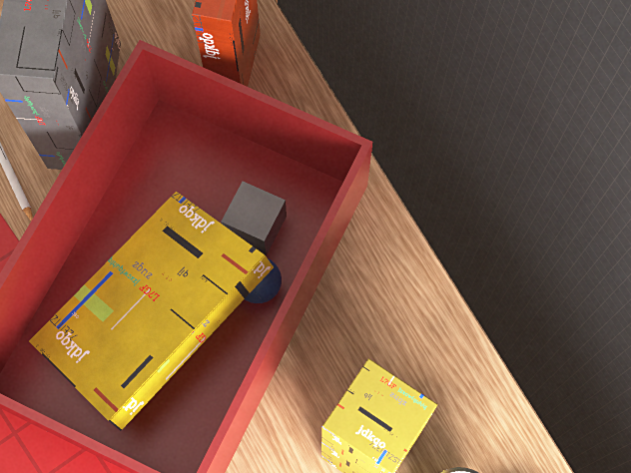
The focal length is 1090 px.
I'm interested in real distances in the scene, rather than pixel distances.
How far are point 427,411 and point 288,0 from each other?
1.157 metres

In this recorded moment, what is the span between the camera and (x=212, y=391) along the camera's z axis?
3.652ft

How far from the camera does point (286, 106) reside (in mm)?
1086

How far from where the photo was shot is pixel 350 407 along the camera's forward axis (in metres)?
0.905

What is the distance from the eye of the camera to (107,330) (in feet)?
3.546

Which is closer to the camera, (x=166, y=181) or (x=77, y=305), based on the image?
(x=77, y=305)

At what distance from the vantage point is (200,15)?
3.440 feet

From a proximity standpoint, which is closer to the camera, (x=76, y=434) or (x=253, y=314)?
(x=76, y=434)

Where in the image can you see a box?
(228,35)

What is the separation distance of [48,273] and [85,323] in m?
0.073

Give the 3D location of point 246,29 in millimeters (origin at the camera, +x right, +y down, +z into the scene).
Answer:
(-72, -216, 1141)

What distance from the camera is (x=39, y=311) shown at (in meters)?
1.140

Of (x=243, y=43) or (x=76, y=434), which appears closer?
(x=76, y=434)

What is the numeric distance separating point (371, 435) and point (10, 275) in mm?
383

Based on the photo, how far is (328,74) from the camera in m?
1.900

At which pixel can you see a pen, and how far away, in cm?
(7,167), 118.6 cm

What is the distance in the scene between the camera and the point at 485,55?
47.83 inches

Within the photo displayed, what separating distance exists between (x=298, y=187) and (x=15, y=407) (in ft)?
1.245

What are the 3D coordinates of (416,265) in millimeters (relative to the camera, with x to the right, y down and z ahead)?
(108, 31, 1160)

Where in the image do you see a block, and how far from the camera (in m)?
(256,217), 1.121 m
